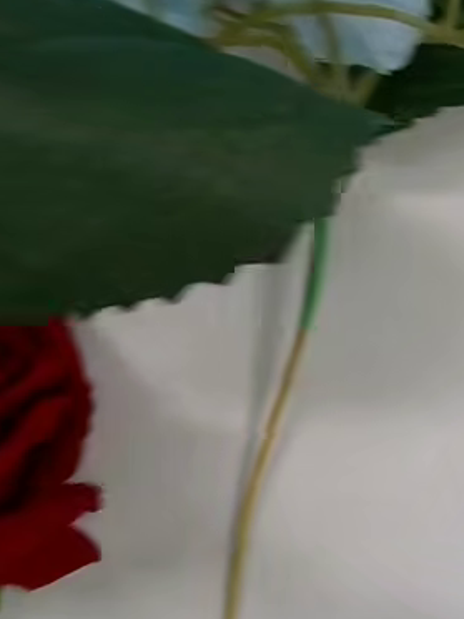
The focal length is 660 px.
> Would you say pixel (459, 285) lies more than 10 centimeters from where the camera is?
Yes.
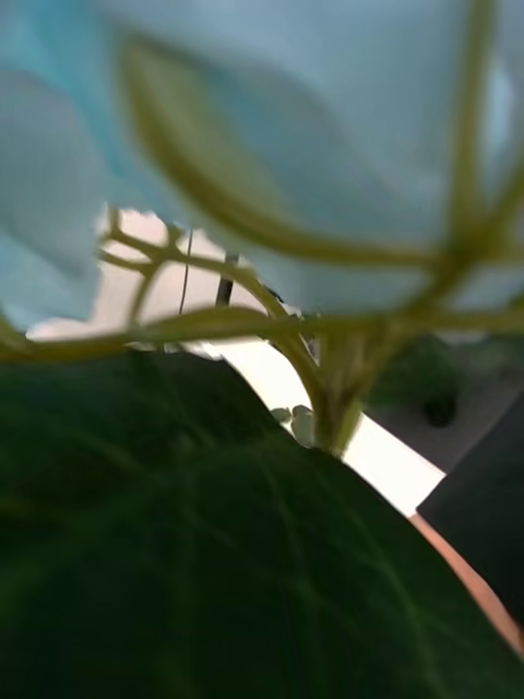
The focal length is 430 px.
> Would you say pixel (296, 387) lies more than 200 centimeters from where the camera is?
No.
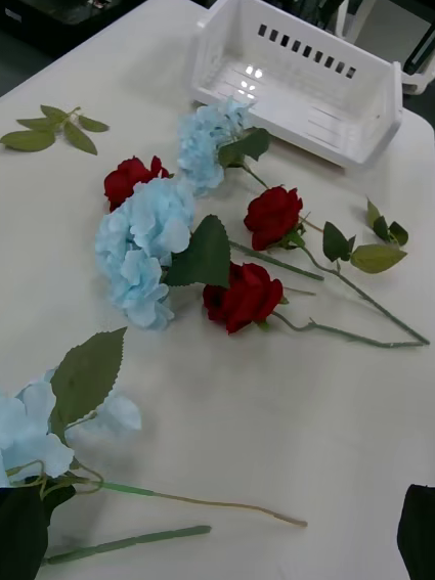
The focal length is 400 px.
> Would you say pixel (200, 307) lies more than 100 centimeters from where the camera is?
No.
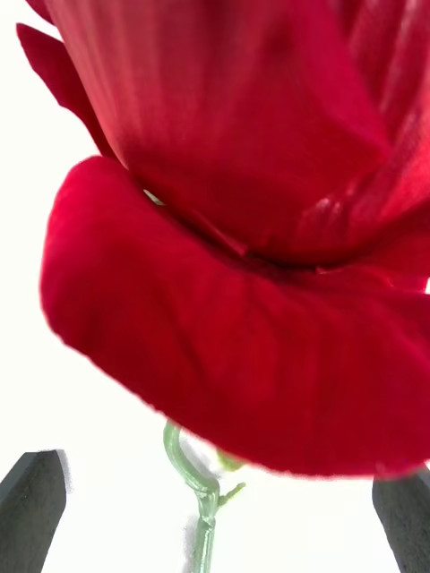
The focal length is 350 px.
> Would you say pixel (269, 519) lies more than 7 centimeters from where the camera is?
Yes.
